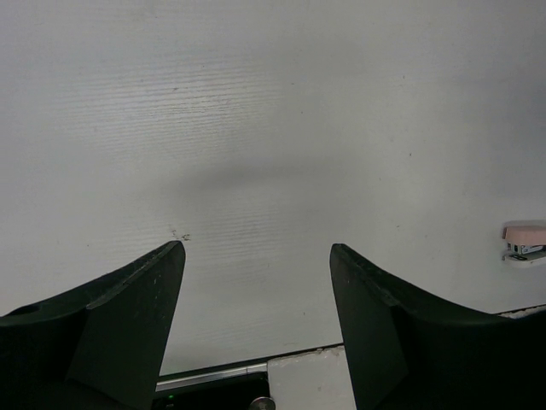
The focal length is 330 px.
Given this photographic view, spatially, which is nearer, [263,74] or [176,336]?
[263,74]

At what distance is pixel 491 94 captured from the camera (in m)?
0.332

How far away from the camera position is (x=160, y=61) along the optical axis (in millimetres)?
275

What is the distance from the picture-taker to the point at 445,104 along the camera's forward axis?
1.068ft

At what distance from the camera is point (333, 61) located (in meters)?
0.299

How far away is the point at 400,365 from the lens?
0.073 meters

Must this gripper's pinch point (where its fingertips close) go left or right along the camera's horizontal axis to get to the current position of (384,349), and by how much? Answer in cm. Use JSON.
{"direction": "right", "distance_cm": 3.4}

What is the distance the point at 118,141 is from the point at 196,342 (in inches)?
7.92

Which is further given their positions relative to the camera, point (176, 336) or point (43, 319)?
point (176, 336)

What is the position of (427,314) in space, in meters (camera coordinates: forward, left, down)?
(0.069, -0.033, 0.022)

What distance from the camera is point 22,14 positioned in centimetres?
25.3

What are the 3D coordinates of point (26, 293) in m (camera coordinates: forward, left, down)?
(0.289, 0.214, 0.073)

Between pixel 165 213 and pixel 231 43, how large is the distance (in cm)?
15.8

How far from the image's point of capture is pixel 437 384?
6.1 centimetres

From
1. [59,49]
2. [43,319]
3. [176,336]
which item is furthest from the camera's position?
[176,336]

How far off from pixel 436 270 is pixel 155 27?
35.8 cm

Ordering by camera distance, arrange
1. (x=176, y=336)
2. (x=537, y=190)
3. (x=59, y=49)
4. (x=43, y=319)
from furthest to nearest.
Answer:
(x=537, y=190) > (x=176, y=336) > (x=59, y=49) > (x=43, y=319)

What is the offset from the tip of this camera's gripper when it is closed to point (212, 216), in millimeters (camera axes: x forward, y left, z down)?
(156, 46, -11)

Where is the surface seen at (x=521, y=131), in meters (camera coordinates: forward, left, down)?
(0.346, -0.265, -0.082)

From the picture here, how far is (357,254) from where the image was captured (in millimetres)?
126

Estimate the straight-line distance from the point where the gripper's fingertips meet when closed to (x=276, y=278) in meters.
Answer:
0.185

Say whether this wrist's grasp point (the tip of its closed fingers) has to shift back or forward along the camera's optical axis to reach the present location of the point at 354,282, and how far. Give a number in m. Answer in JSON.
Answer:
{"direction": "back", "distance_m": 0.039}

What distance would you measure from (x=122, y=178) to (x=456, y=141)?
0.323 metres

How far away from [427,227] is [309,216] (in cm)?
13.0

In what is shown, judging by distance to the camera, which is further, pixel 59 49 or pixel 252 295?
pixel 252 295

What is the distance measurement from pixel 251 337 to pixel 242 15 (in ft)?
0.974

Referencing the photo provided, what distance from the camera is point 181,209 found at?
29.9 centimetres
